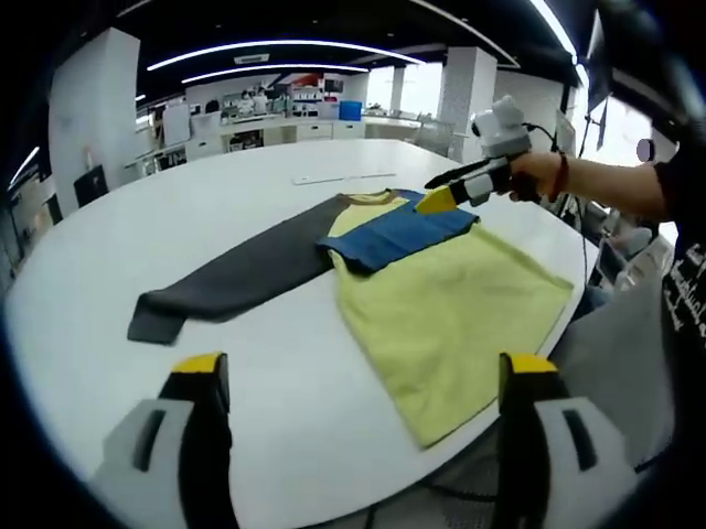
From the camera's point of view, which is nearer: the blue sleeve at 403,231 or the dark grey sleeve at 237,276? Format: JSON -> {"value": "dark grey sleeve"}
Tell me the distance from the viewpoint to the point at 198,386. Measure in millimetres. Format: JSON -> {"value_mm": 62}
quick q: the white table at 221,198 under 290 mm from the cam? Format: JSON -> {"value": false}
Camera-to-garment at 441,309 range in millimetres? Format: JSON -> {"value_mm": 256}
